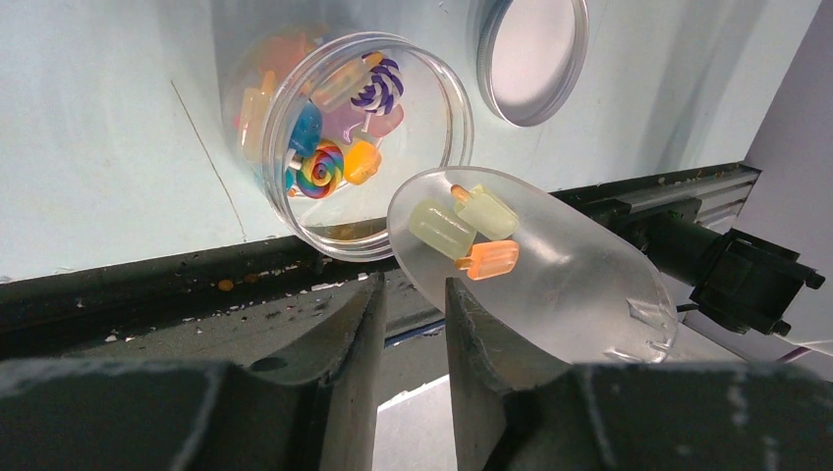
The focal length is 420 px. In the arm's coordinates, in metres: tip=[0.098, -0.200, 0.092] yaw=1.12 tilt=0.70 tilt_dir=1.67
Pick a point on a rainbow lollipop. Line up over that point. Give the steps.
Rainbow lollipop: at (319, 176)
Going straight down, the gripper lands at: (369, 249)
Gap right in the image ≈ -0.001 m
Gap up in the image ≈ 0.017 m
Image right, in the arm's axes = (cos(yaw), sin(yaw)) = (cos(1.12), sin(1.12)) = (0.436, 0.900)
Image up, in the arm's axes = (-sin(yaw), cos(yaw)) = (-0.900, 0.436)
Move = gap right · image right + gap up · image up = -0.001 · (0.436, 0.900) + 0.017 · (-0.900, 0.436) = (-0.016, 0.007) m
Target = tip + move = (0.098, -0.200) + (-0.016, 0.007) = (0.082, -0.193) m
Distance to move = √((-0.016)² + 0.007²) = 0.017 m
Lined up before the move (within 0.02 m)? 0.017 < 0.02, so yes
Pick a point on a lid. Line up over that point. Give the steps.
Lid: at (533, 38)
Going straight down, the gripper lands at: (369, 249)
Gap right in the image ≈ 0.150 m
Gap up in the image ≈ 0.065 m
Image right, in the arm's axes = (cos(yaw), sin(yaw)) = (cos(1.12), sin(1.12)) = (0.436, 0.900)
Image up, in the arm's axes = (-sin(yaw), cos(yaw)) = (-0.900, 0.436)
Move = gap right · image right + gap up · image up = 0.150 · (0.436, 0.900) + 0.065 · (-0.900, 0.436) = (0.007, 0.163) m
Target = tip + move = (0.098, -0.200) + (0.007, 0.163) = (0.105, -0.037) m
Distance to move = √(0.007² + 0.163²) = 0.163 m
Lined up before the move (within 0.02 m)? 0.163 ≥ 0.02, so no
